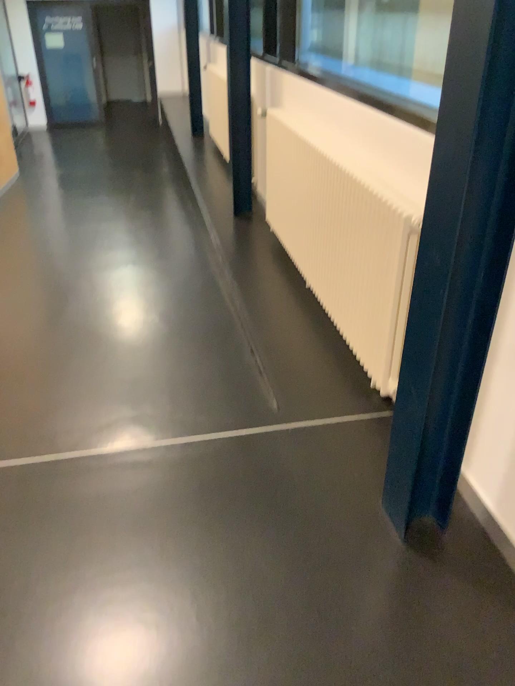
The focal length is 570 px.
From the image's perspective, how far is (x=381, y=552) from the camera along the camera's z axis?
1.77 meters

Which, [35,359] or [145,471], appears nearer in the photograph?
[145,471]

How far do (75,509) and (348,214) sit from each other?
5.12ft

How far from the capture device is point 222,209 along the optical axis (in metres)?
4.67

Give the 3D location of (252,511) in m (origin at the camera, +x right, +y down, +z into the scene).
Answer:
(-0.01, 0.59, 1.92)

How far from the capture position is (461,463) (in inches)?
74.3

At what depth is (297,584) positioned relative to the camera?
1.67 meters

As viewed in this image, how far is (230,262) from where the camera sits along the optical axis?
12.6 feet

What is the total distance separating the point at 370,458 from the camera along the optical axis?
2.16 metres

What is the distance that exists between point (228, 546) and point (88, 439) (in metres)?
0.80

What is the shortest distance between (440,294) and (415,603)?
0.88m

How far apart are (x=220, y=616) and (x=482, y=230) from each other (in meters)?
1.23

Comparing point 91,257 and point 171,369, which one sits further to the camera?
point 91,257

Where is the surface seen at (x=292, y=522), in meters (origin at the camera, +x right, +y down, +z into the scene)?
(0.12, 0.62, 1.88)

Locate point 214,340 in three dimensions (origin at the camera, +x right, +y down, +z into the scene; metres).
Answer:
(-0.22, 0.03, 3.06)

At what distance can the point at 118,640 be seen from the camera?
1.52 meters

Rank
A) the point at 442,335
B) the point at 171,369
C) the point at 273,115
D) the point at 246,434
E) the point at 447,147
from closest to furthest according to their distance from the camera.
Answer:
the point at 447,147 < the point at 442,335 < the point at 246,434 < the point at 171,369 < the point at 273,115

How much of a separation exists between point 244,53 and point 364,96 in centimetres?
194

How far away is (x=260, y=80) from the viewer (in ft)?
13.3

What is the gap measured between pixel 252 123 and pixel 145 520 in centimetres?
315

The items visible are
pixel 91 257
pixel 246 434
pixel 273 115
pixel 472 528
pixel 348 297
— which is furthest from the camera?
pixel 91 257

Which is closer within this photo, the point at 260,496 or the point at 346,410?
the point at 260,496

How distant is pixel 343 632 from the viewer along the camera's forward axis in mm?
1534
